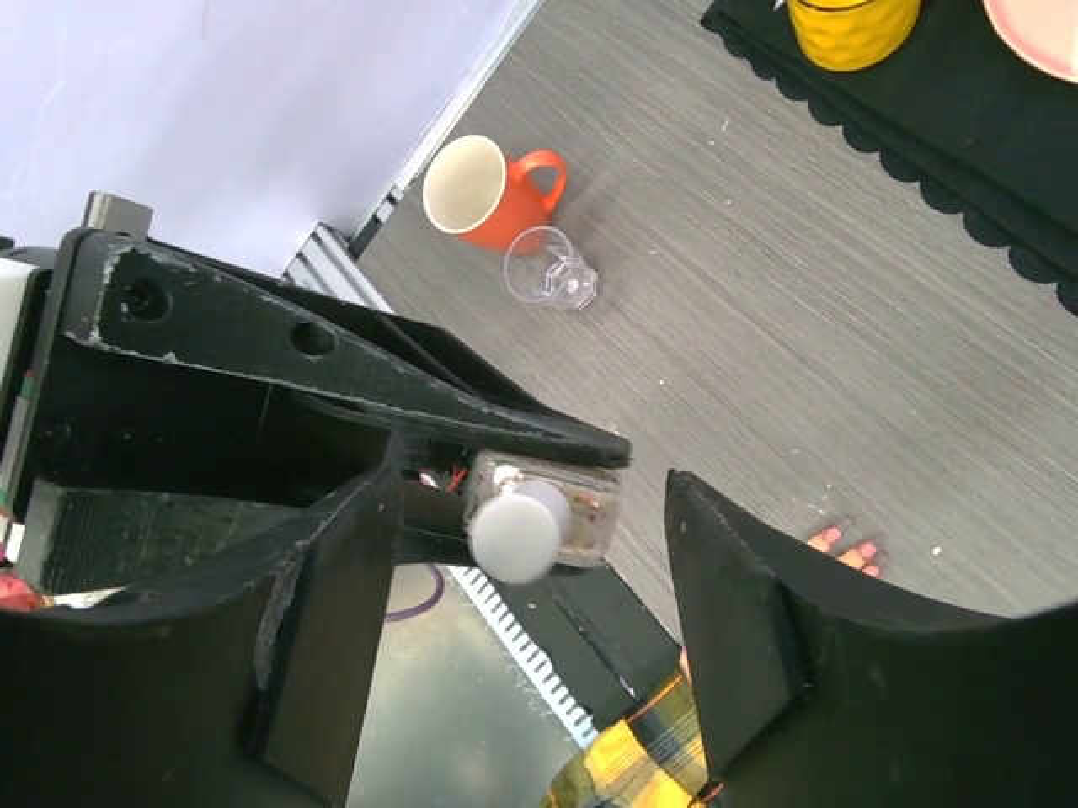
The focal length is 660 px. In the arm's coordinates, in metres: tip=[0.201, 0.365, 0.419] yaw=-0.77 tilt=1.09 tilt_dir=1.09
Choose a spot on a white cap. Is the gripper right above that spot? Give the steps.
White cap: at (517, 529)
Spot straight below the gripper: (536, 483)
Offset right in the picture ≈ -0.002 m
Offset up in the picture ≈ -0.011 m
Picture right, in the arm's axes = (cos(yaw), sin(yaw)) = (cos(-0.77), sin(-0.77)) = (0.718, -0.696)
Picture up, in the arm's axes = (-sin(yaw), cos(yaw)) = (0.696, 0.718)
Move = offset right * picture right + offset up * picture up = -0.002 * (0.718, -0.696) + (-0.011) * (0.696, 0.718) = (-0.009, -0.007) m
New position = tip + move = (0.201, 0.365) + (-0.009, -0.007) = (0.192, 0.358) m
Distance to move = sqrt((-0.009)^2 + (-0.007)^2) = 0.011 m
Lined up (within 0.02 m)? 0.011 < 0.02, so yes
